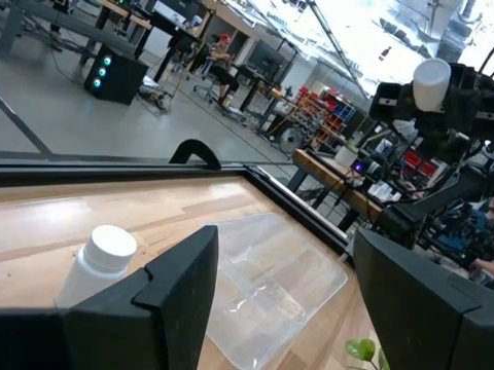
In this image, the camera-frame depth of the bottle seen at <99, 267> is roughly 251mm.
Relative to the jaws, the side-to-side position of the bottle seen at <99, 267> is 133mm left.
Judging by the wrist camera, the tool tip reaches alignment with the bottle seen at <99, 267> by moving down.
